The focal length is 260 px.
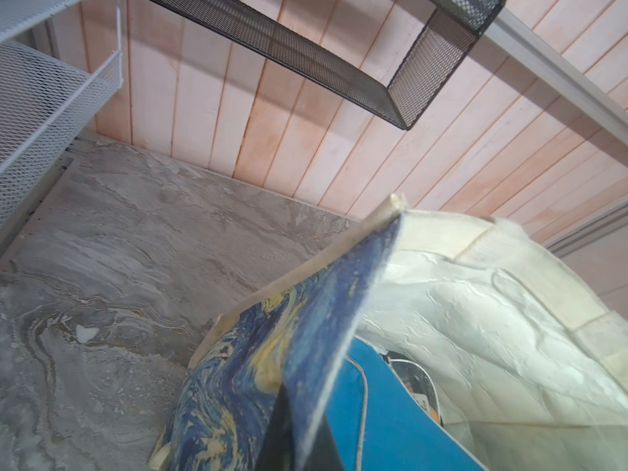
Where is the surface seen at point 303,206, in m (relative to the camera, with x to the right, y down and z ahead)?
(-0.024, -0.055, 0.552)

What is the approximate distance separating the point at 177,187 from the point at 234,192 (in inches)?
3.80

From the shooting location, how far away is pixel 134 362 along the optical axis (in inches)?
11.07

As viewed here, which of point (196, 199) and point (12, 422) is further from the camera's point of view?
point (196, 199)

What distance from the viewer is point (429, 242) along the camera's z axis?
0.576 ft

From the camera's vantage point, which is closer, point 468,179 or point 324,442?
point 324,442

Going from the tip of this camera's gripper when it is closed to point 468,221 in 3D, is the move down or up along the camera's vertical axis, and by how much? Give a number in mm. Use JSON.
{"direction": "up", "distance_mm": 60}

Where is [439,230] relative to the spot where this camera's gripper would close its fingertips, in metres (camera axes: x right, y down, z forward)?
(0.084, -0.055, 0.077)

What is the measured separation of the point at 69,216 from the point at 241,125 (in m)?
0.28

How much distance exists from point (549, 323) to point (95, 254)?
477 millimetres

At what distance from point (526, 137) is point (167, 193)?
2.183 feet

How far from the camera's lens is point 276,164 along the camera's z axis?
1.717 feet

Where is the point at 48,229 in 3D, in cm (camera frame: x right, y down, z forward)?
(-33.7, -0.7, 31.4)

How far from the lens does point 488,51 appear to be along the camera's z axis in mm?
422

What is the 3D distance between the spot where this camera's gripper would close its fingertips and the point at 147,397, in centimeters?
27.1

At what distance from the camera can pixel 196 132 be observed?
0.46m

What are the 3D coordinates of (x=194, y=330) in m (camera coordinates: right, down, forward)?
(-0.154, 0.115, 0.328)

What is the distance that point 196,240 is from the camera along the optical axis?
15.69 inches

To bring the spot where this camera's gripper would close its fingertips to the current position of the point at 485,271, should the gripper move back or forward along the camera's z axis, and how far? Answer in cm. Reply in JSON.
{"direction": "forward", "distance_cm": 10.3}

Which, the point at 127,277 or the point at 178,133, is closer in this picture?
the point at 127,277

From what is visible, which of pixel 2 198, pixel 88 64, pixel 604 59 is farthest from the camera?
pixel 604 59

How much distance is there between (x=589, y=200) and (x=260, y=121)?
0.79 metres

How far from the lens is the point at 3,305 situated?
10.09 inches

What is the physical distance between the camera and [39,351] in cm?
25.0

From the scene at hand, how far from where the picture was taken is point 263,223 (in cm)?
47.9

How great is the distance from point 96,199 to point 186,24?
10.20 inches

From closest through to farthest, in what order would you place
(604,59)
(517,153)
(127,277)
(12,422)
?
(12,422)
(127,277)
(604,59)
(517,153)
